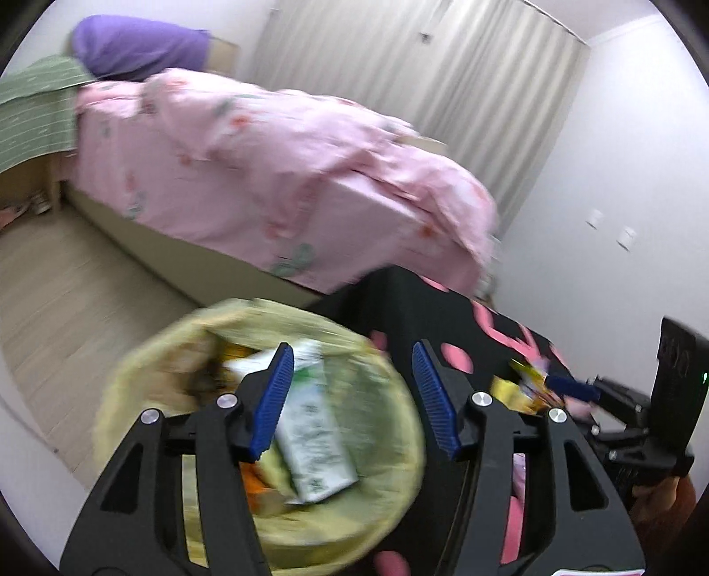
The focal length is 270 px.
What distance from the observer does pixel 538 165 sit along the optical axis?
1.782 m

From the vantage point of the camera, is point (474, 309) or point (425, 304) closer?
point (425, 304)

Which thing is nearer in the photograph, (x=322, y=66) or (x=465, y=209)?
(x=465, y=209)

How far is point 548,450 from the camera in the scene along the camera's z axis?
0.168 feet

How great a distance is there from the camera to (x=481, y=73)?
154.8 centimetres

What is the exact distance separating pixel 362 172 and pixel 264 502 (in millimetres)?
581

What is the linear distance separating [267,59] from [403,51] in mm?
1246

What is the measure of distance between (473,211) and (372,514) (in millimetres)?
503

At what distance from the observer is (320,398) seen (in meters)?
0.233

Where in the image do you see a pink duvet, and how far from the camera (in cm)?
(275,169), 44.9 cm

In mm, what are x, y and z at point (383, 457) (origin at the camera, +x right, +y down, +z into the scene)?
(28, 150, 197)

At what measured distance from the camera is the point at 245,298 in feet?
2.340

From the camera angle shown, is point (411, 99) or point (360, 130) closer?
point (360, 130)

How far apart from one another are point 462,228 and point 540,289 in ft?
3.996

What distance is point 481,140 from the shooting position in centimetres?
183.9

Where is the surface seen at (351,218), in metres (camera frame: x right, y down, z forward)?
(0.001, -0.130, 0.541)

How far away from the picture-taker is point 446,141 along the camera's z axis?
1920mm

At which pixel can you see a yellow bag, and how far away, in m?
[390, 443], 0.205 m

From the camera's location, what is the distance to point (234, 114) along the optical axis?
409 mm
